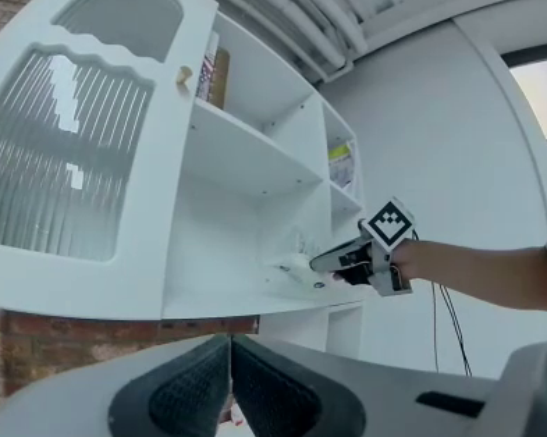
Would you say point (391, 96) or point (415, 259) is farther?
point (391, 96)

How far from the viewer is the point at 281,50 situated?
4.028 feet

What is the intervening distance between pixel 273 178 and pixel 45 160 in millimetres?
490

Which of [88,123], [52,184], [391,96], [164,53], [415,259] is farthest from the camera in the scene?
[391,96]

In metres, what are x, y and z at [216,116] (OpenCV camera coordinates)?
(-0.090, -0.175, 0.328)

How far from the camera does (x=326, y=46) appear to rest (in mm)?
1006

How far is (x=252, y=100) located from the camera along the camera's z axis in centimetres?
67.3

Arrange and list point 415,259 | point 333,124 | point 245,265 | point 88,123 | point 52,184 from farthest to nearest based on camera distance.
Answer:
point 333,124 → point 245,265 → point 415,259 → point 88,123 → point 52,184

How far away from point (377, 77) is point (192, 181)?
138.9 centimetres

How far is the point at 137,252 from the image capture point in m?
0.189

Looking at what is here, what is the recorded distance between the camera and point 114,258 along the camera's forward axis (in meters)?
0.171

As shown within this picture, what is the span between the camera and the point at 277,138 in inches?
28.97

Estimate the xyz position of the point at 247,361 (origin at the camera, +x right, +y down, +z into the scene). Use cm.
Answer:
(-1.0, 6.9, 8.8)

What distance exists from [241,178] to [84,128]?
0.420 m

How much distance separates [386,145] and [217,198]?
0.994m

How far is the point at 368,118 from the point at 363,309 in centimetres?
107.4

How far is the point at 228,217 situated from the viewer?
60.6 centimetres

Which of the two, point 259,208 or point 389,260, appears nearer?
point 389,260

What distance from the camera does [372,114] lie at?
1194mm

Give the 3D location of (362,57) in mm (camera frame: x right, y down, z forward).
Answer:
(678, -1137, 1310)

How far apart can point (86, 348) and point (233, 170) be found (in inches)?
22.74

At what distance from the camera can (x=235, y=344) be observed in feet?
0.308

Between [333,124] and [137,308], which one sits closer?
[137,308]
